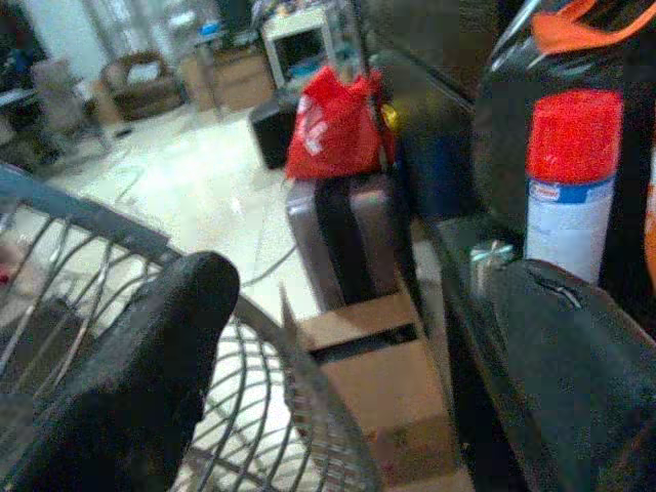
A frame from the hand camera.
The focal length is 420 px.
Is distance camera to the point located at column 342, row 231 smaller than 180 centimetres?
yes
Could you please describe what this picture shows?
It shows a cluttered, slightly blurry indoor room with a shiny pale floor, a metal wire grille in the foreground, an open cardboard box, a suitcase with a red bag on top, and a spray can with a red cap on the right.
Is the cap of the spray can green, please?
No, the cap is red.
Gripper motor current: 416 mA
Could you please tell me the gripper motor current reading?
The gripper motor current is 416 mA.
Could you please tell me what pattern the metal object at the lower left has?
It has an open grid of crisscrossing metal wires.
